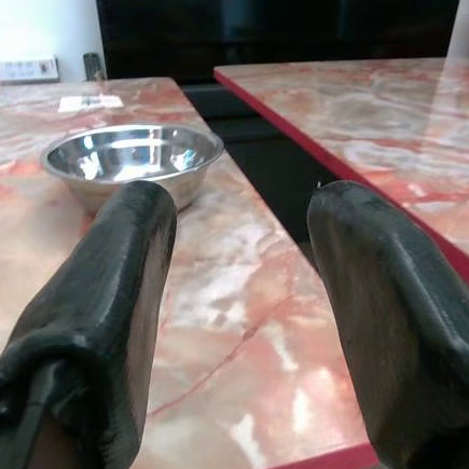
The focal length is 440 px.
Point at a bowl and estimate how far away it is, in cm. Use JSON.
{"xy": [95, 161], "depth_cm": 40.7}
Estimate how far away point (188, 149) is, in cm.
41.1
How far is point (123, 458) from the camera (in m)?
0.07
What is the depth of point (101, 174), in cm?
40.7
